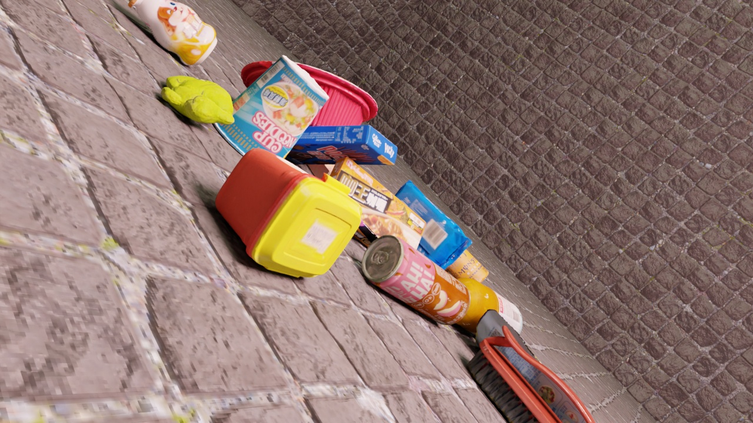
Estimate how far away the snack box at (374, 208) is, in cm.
69.7
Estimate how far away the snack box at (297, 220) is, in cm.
41.6
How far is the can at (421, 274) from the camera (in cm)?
62.0
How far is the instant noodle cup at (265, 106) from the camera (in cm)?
62.3
